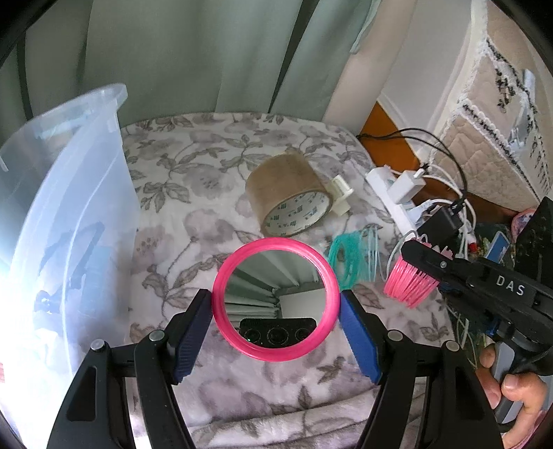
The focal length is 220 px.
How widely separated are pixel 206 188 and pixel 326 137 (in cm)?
28.0

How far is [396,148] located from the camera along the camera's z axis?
0.343 metres

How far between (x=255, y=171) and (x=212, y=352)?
0.620 ft

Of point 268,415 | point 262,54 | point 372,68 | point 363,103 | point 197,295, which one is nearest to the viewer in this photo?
point 197,295

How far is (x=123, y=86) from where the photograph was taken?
12.6 cm

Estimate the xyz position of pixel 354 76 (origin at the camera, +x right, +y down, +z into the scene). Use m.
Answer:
(0.165, -0.315, 0.356)

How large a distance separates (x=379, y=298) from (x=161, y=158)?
37.9 centimetres

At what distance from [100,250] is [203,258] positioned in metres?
0.114

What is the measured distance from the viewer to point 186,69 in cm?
28.1

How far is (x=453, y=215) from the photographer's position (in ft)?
0.729

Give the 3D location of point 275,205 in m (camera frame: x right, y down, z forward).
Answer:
(-0.001, -0.018, 0.201)

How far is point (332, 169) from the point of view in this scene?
1.180 feet

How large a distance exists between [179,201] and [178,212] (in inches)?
0.75

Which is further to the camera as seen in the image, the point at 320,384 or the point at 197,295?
the point at 320,384

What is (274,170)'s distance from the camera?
8.49 inches

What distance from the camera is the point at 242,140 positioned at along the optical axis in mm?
362

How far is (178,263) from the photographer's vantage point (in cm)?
21.7

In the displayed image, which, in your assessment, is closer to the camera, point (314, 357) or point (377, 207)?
point (314, 357)

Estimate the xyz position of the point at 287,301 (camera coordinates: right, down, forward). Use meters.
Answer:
(0.006, 0.043, 0.114)

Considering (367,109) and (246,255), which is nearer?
(246,255)

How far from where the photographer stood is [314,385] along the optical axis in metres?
0.168

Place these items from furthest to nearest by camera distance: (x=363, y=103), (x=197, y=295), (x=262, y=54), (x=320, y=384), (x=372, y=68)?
1. (x=363, y=103)
2. (x=372, y=68)
3. (x=262, y=54)
4. (x=320, y=384)
5. (x=197, y=295)

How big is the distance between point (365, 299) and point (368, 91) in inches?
16.23
